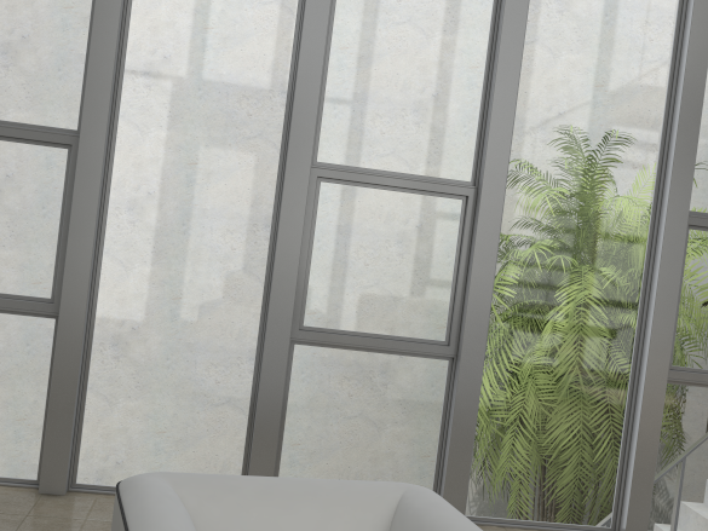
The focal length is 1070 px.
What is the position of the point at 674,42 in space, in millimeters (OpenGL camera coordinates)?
(1562, 1085, -5157)

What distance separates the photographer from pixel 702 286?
5.24m

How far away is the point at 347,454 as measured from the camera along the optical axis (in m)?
5.10

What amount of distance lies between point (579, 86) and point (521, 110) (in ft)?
1.02

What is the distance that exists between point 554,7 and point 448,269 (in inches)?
53.2

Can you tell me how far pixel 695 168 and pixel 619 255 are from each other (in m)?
0.58

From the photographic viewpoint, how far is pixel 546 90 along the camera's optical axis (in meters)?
5.11

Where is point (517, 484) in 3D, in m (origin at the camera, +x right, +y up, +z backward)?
(0.79, -1.06, -5.19)

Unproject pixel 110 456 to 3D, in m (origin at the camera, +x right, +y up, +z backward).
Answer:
(-1.11, -0.88, -4.99)

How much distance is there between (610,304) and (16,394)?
2.82 metres

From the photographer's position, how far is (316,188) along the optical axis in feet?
16.5

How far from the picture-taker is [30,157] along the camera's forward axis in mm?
4880

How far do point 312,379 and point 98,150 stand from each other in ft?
4.68

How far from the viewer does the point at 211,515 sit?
99.9 inches

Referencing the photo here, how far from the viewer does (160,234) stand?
4959mm

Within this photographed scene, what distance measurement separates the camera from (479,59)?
5.07 meters

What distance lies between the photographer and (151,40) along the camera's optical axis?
4910 millimetres

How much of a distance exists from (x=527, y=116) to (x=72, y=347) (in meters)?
2.36
